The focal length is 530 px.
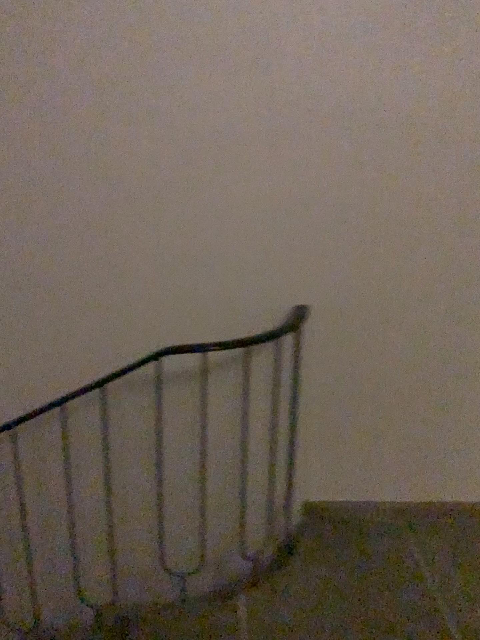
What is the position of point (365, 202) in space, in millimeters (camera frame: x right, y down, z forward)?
(440, -386, 1862)

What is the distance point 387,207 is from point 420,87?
1.30ft

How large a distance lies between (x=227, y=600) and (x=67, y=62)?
1860 mm

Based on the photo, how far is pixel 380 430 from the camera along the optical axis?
7.01ft

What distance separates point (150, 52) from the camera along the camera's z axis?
5.61 ft

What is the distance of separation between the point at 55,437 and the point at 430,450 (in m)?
1.51

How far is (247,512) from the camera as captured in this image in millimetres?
2252

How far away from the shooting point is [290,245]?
1905 mm

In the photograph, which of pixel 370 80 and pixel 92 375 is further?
pixel 92 375

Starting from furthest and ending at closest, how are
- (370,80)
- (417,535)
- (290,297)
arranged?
(417,535) → (290,297) → (370,80)

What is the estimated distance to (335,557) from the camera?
6.51 feet

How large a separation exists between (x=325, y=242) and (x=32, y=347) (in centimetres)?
115

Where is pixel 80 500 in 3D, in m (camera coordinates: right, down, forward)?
(-0.65, 0.77, 2.20)

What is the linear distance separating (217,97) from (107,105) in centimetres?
36

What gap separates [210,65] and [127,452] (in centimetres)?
147

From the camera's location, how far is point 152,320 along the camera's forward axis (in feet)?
6.51

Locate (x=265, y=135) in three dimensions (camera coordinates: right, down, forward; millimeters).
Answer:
(87, -597, 1790)

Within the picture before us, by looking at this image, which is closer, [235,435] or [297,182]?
[297,182]

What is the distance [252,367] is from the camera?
2.05 m

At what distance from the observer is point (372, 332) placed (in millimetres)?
2010

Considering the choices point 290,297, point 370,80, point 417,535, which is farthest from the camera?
point 417,535

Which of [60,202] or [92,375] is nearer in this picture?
[60,202]

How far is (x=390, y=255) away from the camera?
1.92 metres
